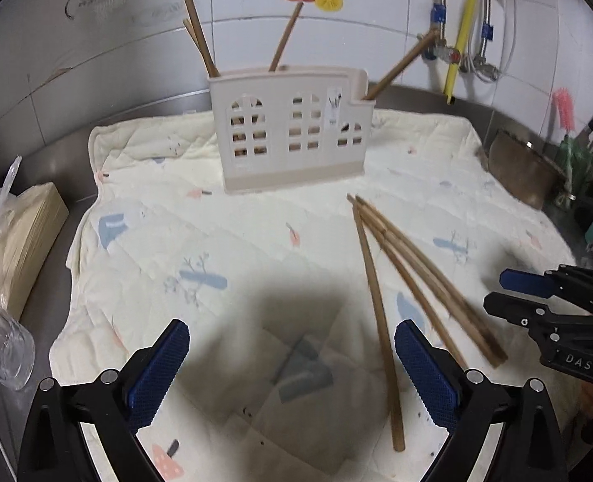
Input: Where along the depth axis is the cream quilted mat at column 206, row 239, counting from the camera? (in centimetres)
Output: Estimated at 24.6 centimetres.
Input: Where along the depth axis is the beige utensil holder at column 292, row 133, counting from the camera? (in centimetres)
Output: Estimated at 26.8 centimetres.
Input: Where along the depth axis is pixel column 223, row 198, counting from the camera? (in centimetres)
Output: Estimated at 29.5 centimetres.
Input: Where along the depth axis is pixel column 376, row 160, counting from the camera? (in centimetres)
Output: Estimated at 37.7 centimetres.
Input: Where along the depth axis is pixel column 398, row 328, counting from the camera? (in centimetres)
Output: Estimated at 10.7 centimetres.
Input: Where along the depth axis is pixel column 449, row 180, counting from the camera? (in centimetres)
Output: Estimated at 35.0 centimetres.
